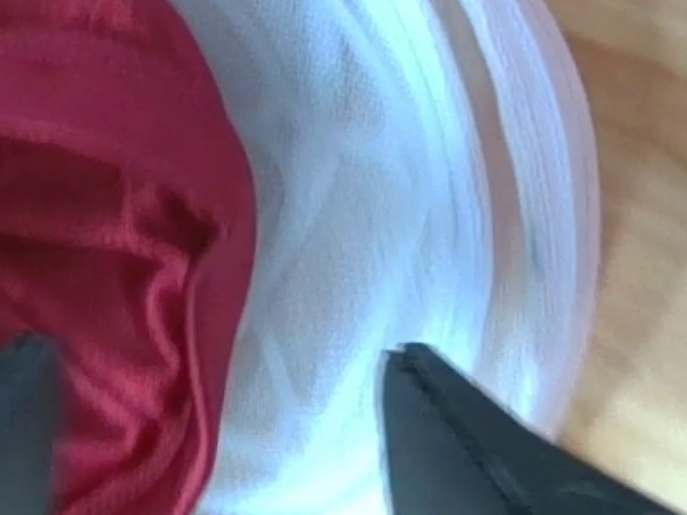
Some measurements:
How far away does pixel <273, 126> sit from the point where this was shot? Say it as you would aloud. Eighteen centimetres.
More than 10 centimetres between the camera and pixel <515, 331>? Yep.
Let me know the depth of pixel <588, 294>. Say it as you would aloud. Sixteen centimetres.
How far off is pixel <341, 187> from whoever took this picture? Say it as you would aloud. Eighteen centimetres.
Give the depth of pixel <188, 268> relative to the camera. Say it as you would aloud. Seventeen centimetres.
